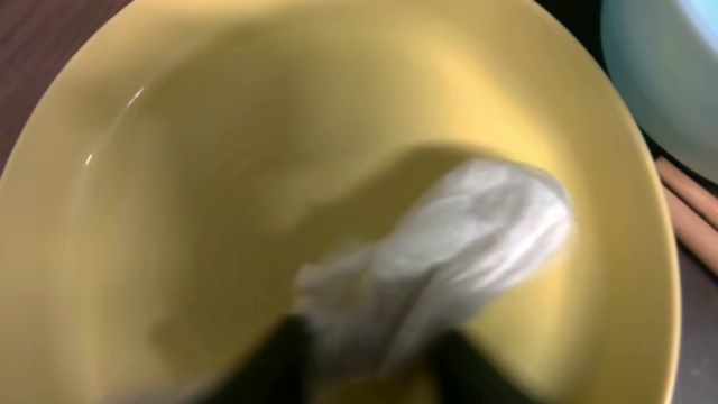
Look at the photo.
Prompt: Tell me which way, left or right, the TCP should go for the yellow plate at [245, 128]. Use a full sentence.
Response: Measured against the claw, the yellow plate at [245, 128] lies left.

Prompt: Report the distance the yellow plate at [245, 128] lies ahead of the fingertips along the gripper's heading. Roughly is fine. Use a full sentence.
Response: Projected onto the approach axis, the distance from the fingertips to the yellow plate at [245, 128] comes to 2 inches.

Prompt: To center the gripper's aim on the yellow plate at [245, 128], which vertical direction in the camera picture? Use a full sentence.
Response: Going by the hand-eye camera, the hand must shift toward the yellow plate at [245, 128] up.

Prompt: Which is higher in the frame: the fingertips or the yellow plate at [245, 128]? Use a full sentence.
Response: In the frame, the yellow plate at [245, 128] appears higher than the fingertips.

